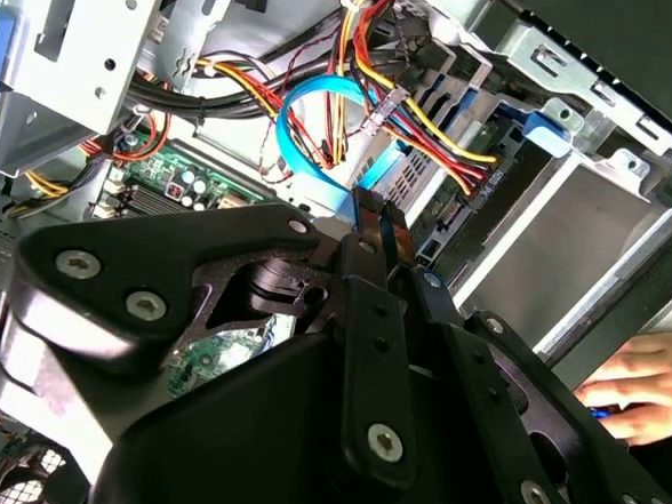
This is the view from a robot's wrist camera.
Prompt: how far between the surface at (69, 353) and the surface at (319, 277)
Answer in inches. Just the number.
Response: 2

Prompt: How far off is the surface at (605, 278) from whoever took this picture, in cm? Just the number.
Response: 18

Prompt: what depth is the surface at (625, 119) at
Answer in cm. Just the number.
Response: 15

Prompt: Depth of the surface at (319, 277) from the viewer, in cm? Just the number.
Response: 11

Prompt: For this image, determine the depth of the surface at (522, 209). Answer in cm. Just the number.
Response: 19

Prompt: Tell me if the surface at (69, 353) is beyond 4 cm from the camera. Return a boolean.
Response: true

